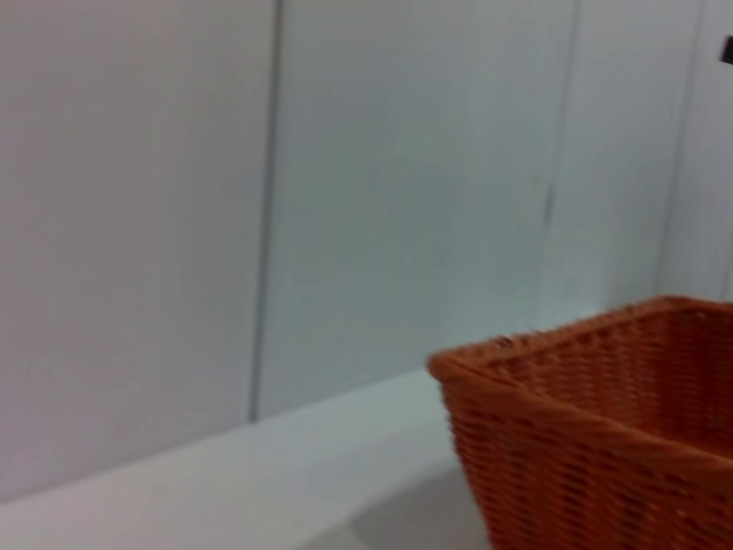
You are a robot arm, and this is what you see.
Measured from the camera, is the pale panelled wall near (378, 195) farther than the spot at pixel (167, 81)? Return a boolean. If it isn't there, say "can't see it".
true
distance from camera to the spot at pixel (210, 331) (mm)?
498
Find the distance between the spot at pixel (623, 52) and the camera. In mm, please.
768
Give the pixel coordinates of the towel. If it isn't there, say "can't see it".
can't see it
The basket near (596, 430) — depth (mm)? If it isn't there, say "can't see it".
320
